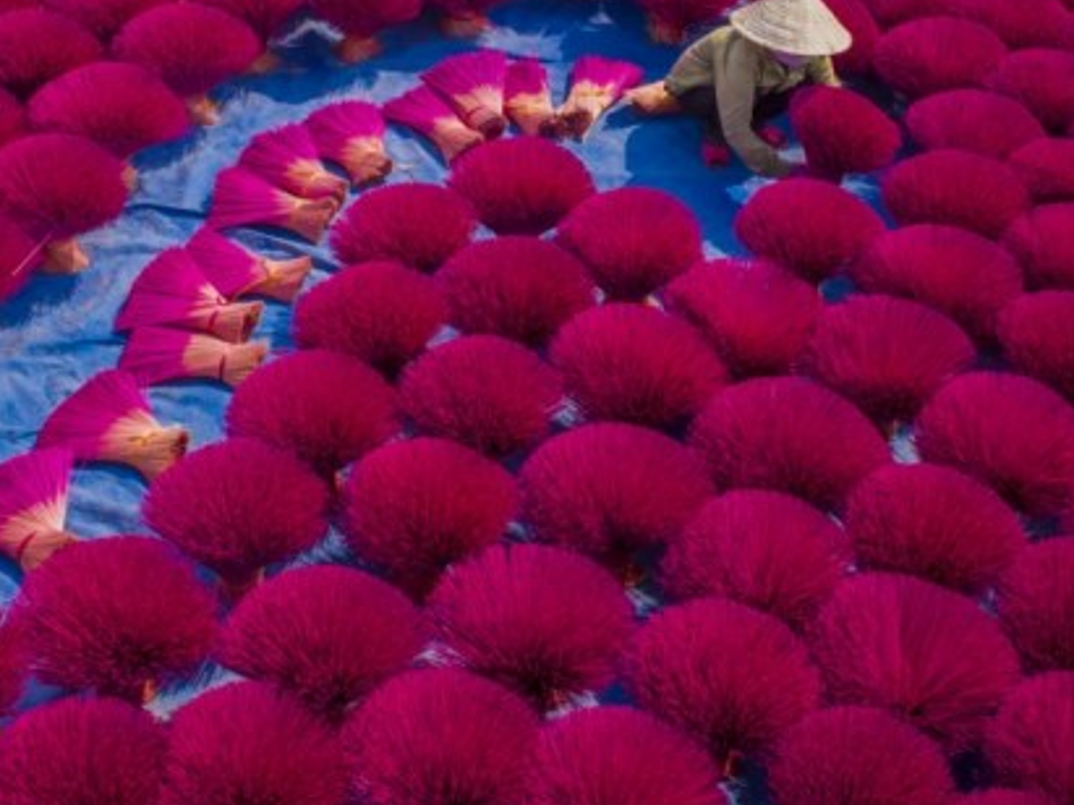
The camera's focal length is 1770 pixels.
Measure the width of the worker from the image. Answer in feet.
1.6 feet
What depth would a depth sensor at the camera report for the worker in feet?
13.9 feet
